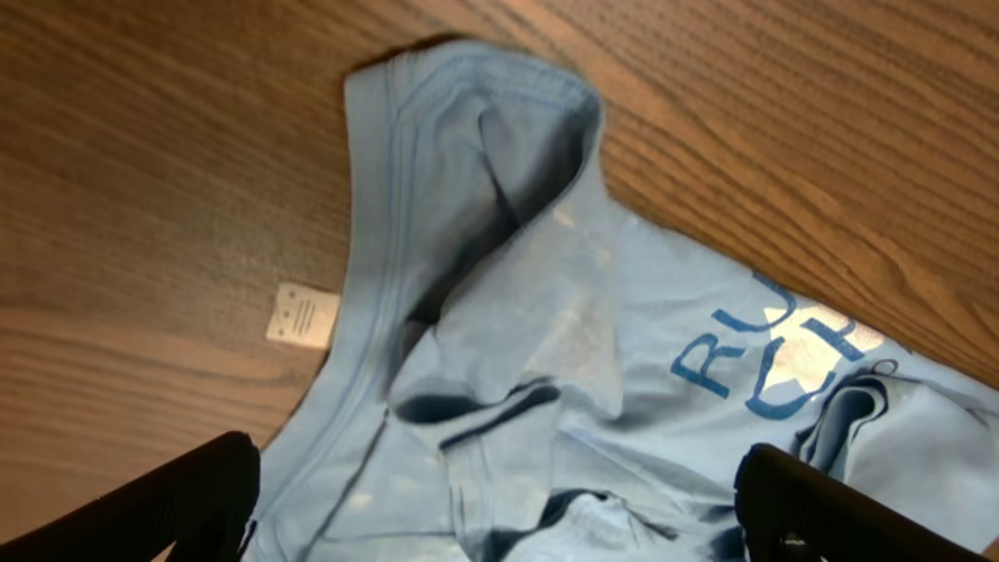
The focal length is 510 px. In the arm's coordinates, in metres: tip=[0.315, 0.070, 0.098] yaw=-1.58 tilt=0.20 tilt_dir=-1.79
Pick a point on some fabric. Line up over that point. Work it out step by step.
Fabric: pixel (567, 367)
Going straight down, the gripper lands at: (444, 238)
Gap right in the picture ≈ 0.046 m
Gap up in the picture ≈ -0.053 m
Picture right, in the arm's axes = (cos(yaw), sin(yaw)) = (cos(-1.58), sin(-1.58)) = (-0.009, -1.000)
Picture up, in the arm's axes = (-sin(yaw), cos(yaw)) = (1.000, -0.009)
Move = gap right × picture right + gap up × picture up = 0.046 × (-0.009, -1.000) + (-0.053) × (1.000, -0.009) = (-0.053, -0.046) m
Goal = tip + move = (0.315, 0.070) + (-0.053, -0.046) = (0.262, 0.024) m
Distance to move = √((-0.053)² + (-0.046)²) = 0.070 m
Lined up to begin with (within 0.02 m)? 0.070 ≥ 0.02, so no
